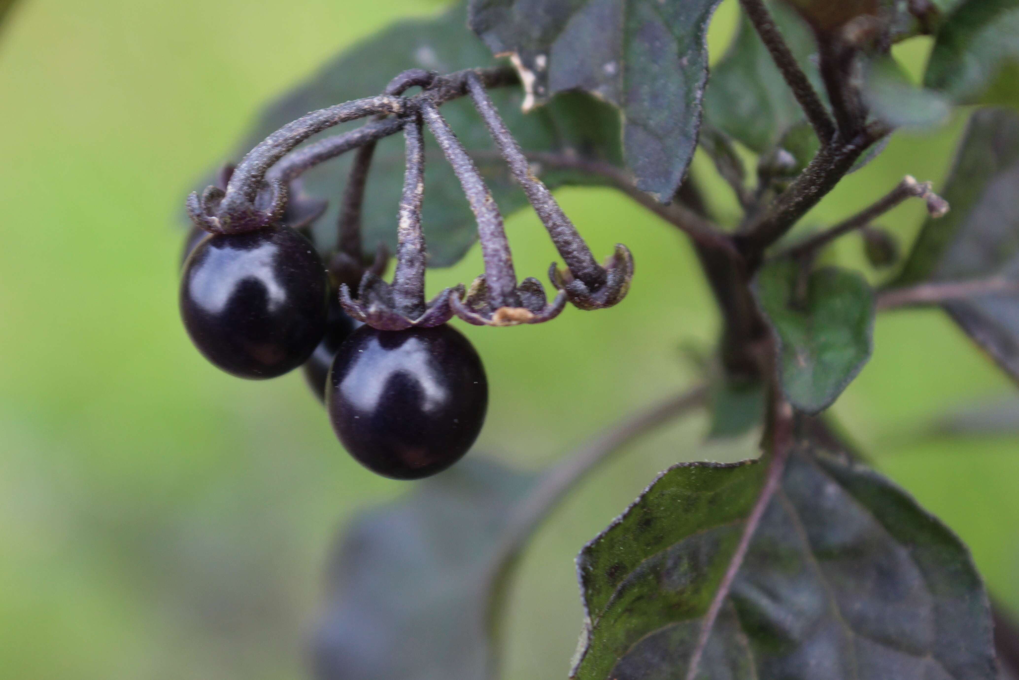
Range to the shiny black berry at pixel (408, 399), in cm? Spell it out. seven centimetres
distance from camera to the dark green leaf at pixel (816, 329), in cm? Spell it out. nine centimetres
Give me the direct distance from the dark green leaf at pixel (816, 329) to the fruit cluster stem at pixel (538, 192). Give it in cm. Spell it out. two centimetres
